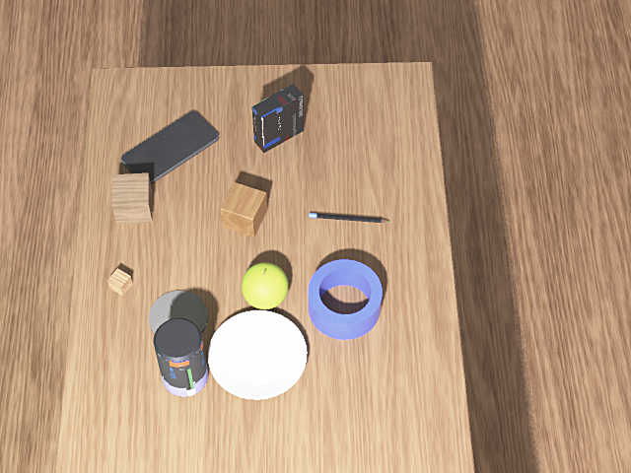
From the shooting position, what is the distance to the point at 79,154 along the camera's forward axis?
268.9 cm

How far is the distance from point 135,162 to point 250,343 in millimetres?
374

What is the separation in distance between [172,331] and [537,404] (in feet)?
3.31

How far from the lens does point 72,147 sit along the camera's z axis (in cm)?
269.9

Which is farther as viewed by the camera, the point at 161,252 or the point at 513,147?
the point at 513,147

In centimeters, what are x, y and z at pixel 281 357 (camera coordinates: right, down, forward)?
(-4.9, 17.5, 172.5)

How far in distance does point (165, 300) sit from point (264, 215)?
0.21 m

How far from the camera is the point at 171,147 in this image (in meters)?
1.92

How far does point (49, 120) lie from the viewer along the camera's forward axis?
2.74 metres

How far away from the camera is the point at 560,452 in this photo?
2318 mm

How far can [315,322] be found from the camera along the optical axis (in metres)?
1.74

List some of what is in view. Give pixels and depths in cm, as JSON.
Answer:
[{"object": "phone", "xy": [171, 147], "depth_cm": 191.7}, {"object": "pencil", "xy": [347, 218], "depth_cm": 184.8}]

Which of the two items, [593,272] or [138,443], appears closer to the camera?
[138,443]

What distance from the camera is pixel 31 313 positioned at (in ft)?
8.12

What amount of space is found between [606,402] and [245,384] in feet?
3.17

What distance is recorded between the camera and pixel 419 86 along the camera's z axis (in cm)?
199.6

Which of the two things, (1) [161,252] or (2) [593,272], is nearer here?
(1) [161,252]

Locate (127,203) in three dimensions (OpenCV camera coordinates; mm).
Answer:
(-284, -50, 1804)
